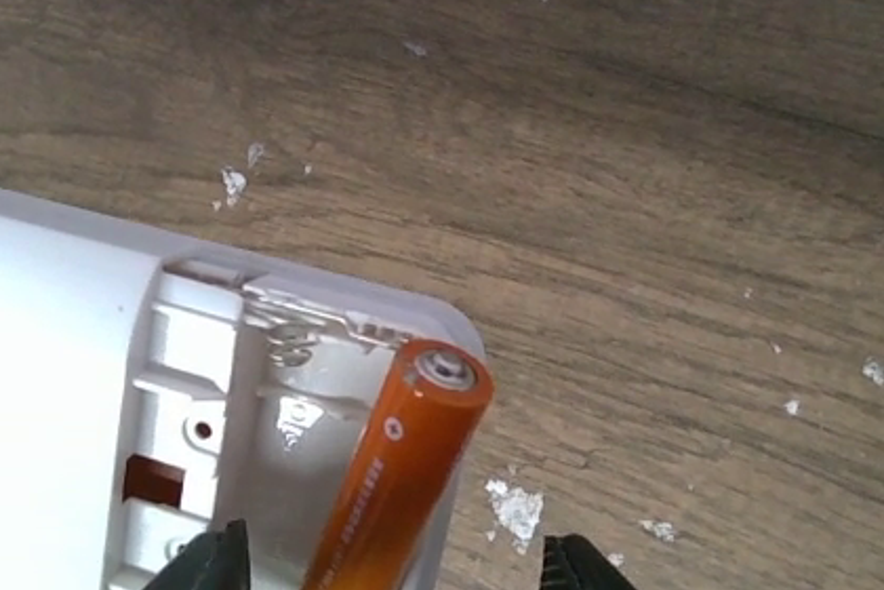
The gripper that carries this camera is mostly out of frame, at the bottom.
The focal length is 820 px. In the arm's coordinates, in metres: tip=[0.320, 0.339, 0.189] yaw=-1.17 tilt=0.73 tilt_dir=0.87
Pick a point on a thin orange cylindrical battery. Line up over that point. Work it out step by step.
Thin orange cylindrical battery: at (434, 397)
Where the gripper would land: (409, 587)
Offset right in the image ≈ 0.007 m
Offset up in the image ≈ 0.021 m
Image right, in the arm's axes = (cos(yaw), sin(yaw)) = (cos(-1.17), sin(-1.17)) = (0.390, -0.921)
Image up, in the arm's axes = (-sin(yaw), cos(yaw)) = (0.921, 0.390)
Move = offset right × image right + offset up × image up = 0.007 × (0.390, -0.921) + 0.021 × (0.921, 0.390) = (0.022, 0.002) m
New position = tip + move = (0.320, 0.339) + (0.022, 0.002) = (0.342, 0.341) m
Distance to move = √(0.022² + 0.002²) = 0.022 m
Already lined up (within 0.02 m)? 0.022 ≥ 0.02, so no
